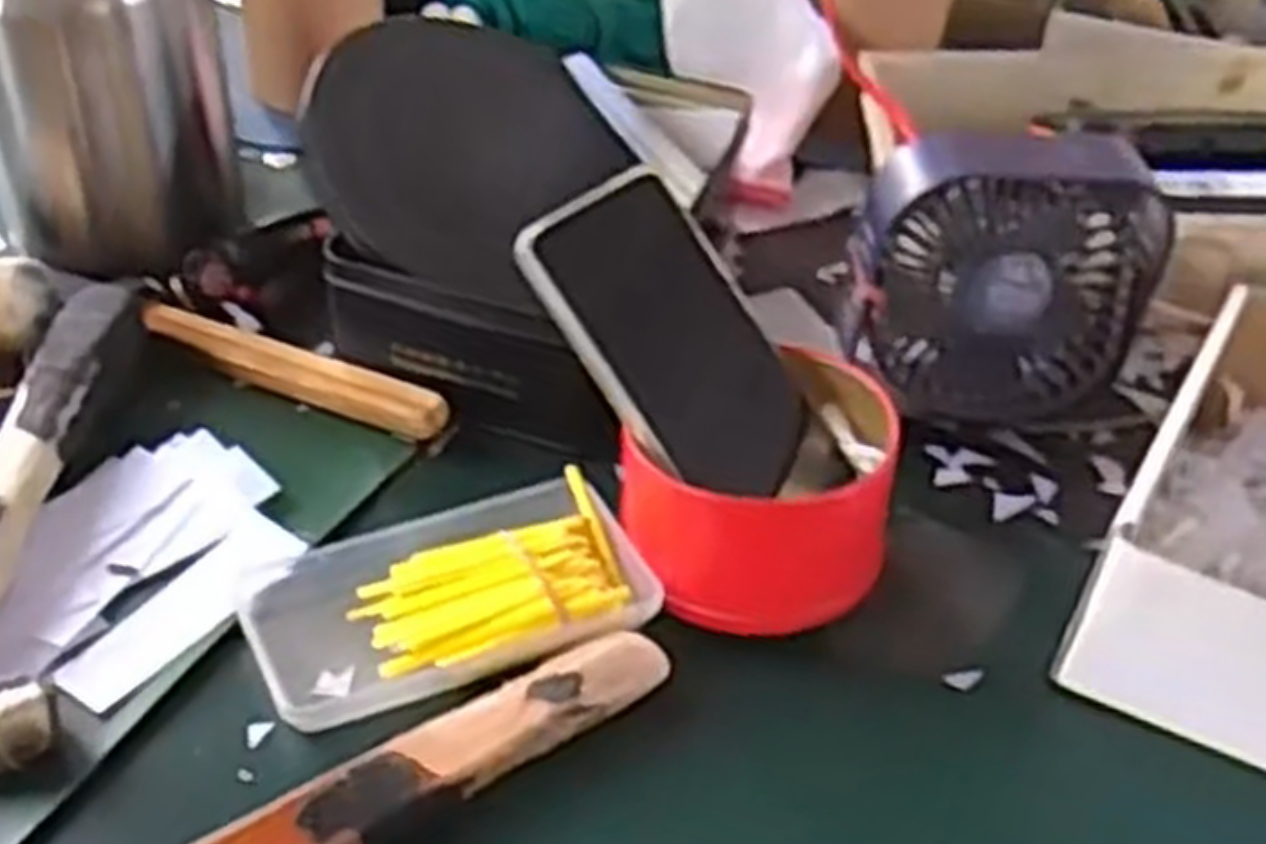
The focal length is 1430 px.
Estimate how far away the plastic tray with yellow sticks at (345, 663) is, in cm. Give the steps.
Edge pixels: (256, 663), (625, 535)
Physical size ≈ 15.1 cm
Size in pixels = √((625 − 256)² + (663 − 535)²) = 391 px
Depth = focal length × physical size / size in pixels = 1430 × 15.1 / 391 = 55.2 cm
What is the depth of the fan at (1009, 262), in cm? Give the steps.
Edge pixels: (849, 251), (1172, 251)
Physical size ≈ 13.5 cm
Size in pixels = 1172 − 849 = 323 px
Depth = focal length × physical size / size in pixels = 1430 × 13.5 / 323 = 59.8 cm
